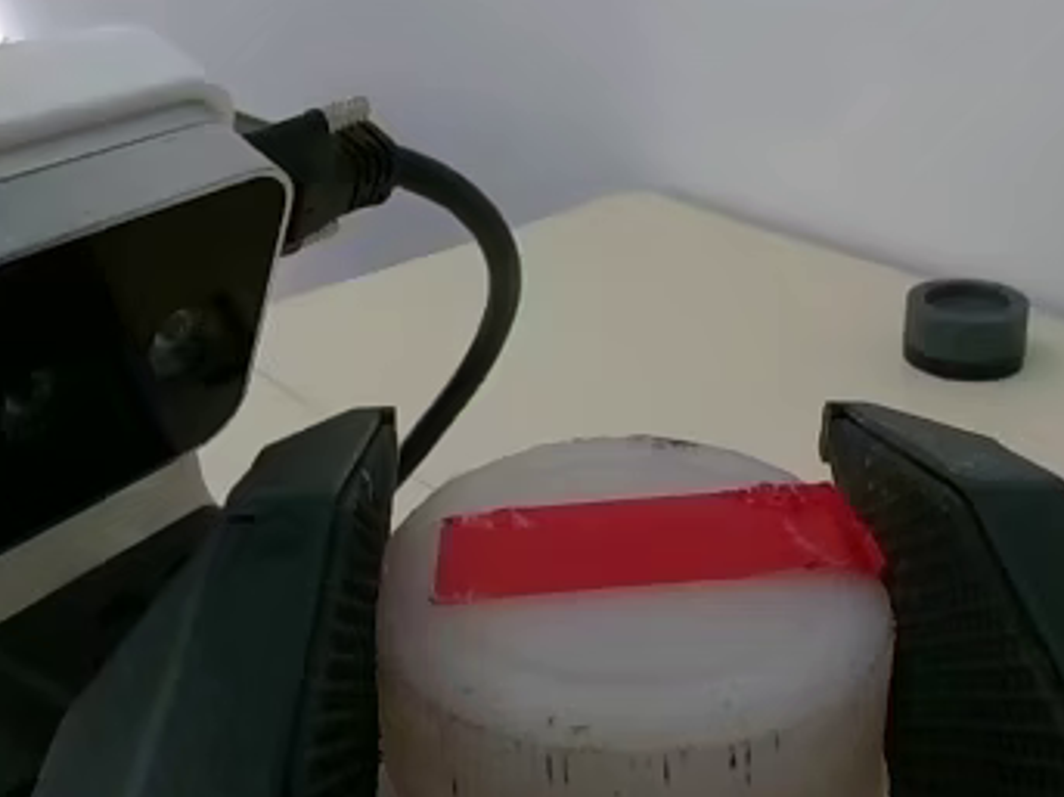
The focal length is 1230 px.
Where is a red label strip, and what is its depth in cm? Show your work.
Location: (755, 531)
Edge pixels: (442, 555), (863, 527)
Size in pixels = sqrt((863 - 442)^2 + (555 - 527)^2) = 422 px
Actual size ≈ 3.0 cm
Depth = focal length * actual size / size in pixels = 1230 * 3.0 / 422 = 8.7 cm
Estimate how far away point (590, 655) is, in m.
0.080
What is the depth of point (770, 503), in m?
0.089
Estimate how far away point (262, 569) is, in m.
0.072
